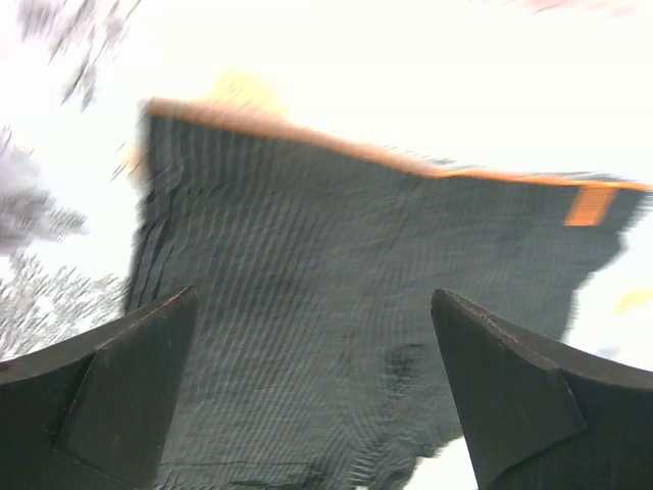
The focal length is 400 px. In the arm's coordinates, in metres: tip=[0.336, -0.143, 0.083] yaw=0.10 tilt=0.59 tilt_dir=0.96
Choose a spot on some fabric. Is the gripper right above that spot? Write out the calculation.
Fabric: at (316, 249)
Where the gripper would land: (268, 237)
Gap right in the image ≈ 0.026 m
Gap up in the image ≈ -0.011 m
Image right, in the arm's axes = (cos(yaw), sin(yaw)) = (cos(0.10), sin(0.10)) = (0.995, 0.100)
Image up, in the arm's axes = (-sin(yaw), cos(yaw)) = (-0.100, 0.995)
Move = gap right × image right + gap up × image up = 0.026 × (0.995, 0.100) + (-0.011) × (-0.100, 0.995) = (0.027, -0.008) m
Goal = tip + move = (0.336, -0.143) + (0.027, -0.008) = (0.363, -0.151) m
Length of the move = √(0.027² + (-0.008)²) = 0.028 m
Lined up (within 0.02 m)? 0.028 ≥ 0.02, so no
